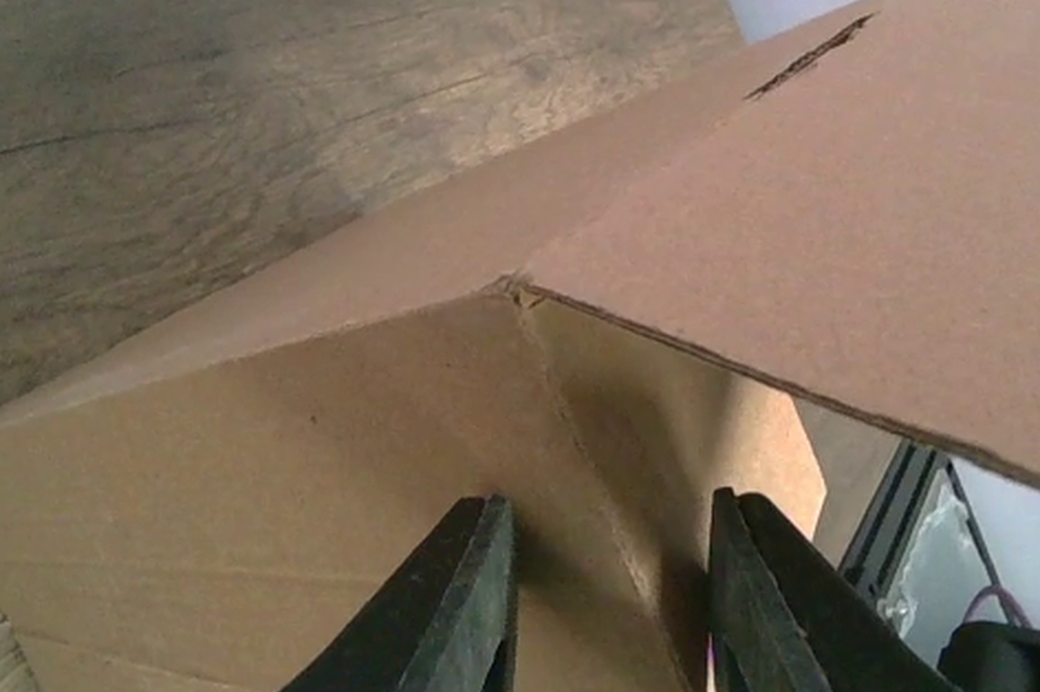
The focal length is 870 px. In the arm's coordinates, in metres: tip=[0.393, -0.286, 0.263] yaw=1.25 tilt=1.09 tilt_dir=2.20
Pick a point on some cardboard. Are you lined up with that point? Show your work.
Cardboard: at (968, 212)
Going straight down, the gripper lands at: (613, 544)
Offset right in the image ≈ 0.018 m
Offset up in the image ≈ 0.034 m
Image right, in the arm's axes = (cos(yaw), sin(yaw)) = (cos(1.25), sin(1.25)) = (0.315, 0.949)
Image up, in the arm's axes = (-sin(yaw), cos(yaw)) = (-0.949, 0.315)
Move = offset right × image right + offset up × image up = 0.018 × (0.315, 0.949) + 0.034 × (-0.949, 0.315) = (-0.027, 0.028) m
Goal = tip + move = (0.393, -0.286) + (-0.027, 0.028) = (0.366, -0.258) m
Length of the move = √((-0.027)² + 0.028²) = 0.039 m
Lined up (within 0.02 m)? 0.039 ≥ 0.02, so no
